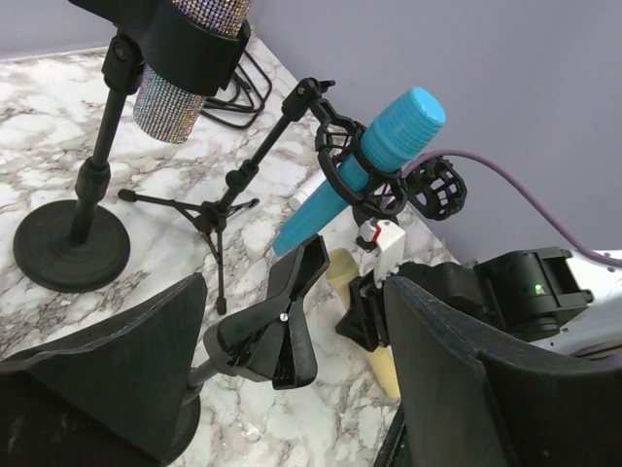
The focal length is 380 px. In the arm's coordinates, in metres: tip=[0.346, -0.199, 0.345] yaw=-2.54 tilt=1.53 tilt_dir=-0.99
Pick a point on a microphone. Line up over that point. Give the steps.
Microphone: pixel (402, 130)
Going straight down, the gripper lands at: (259, 318)
Error right in the picture ≈ 0.086 m
Error up in the picture ≈ 0.158 m
Picture right, in the arm's axes = (cos(yaw), sin(yaw)) = (cos(-2.54), sin(-2.54)) = (-0.824, -0.566)
Picture up, in the arm's axes = (-sin(yaw), cos(yaw)) = (0.566, -0.824)
Move = error right × picture right + error up × picture up = 0.086 × (-0.824, -0.566) + 0.158 × (0.566, -0.824) = (0.019, -0.179) m
Goal = tip + move = (0.346, -0.199) + (0.019, -0.179) = (0.365, -0.378) m
Distance to move = √(0.019² + (-0.179)²) = 0.180 m
Lined up to begin with (within 0.02 m)? 0.180 ≥ 0.02, so no
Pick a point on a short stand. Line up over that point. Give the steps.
Short stand: pixel (70, 243)
Going straight down, the gripper lands at: (259, 318)
Error right in the picture ≈ -0.111 m
Error up in the picture ≈ 0.163 m
Picture right, in the arm's axes = (cos(yaw), sin(yaw)) = (cos(-2.54), sin(-2.54)) = (-0.824, -0.566)
Picture up, in the arm's axes = (-sin(yaw), cos(yaw)) = (0.566, -0.824)
Move = error right × picture right + error up × picture up = -0.111 × (-0.824, -0.566) + 0.163 × (0.566, -0.824) = (0.184, -0.071) m
Goal = tip + move = (0.346, -0.199) + (0.184, -0.071) = (0.530, -0.270) m
Distance to move = √(0.184² + (-0.071)²) = 0.197 m
Lined up to begin with (within 0.02 m)? 0.197 ≥ 0.02, so no
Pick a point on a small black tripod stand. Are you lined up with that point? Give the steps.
Small black tripod stand: pixel (210, 221)
Going straight down, the gripper lands at: (259, 318)
Error right in the picture ≈ 0.021 m, ignoring height (the point only appears left of the landing spot because of the viewpoint)
Error up in the picture ≈ 0.226 m
Picture right, in the arm's axes = (cos(yaw), sin(yaw)) = (cos(-2.54), sin(-2.54)) = (-0.824, -0.566)
Picture up, in the arm's axes = (-sin(yaw), cos(yaw)) = (0.566, -0.824)
Move = error right × picture right + error up × picture up = 0.021 × (-0.824, -0.566) + 0.226 × (0.566, -0.824) = (0.111, -0.198) m
Goal = tip + move = (0.346, -0.199) + (0.111, -0.198) = (0.457, -0.397) m
Distance to move = √(0.111² + (-0.198)²) = 0.227 m
Lined up (within 0.02 m)? 0.227 ≥ 0.02, so no
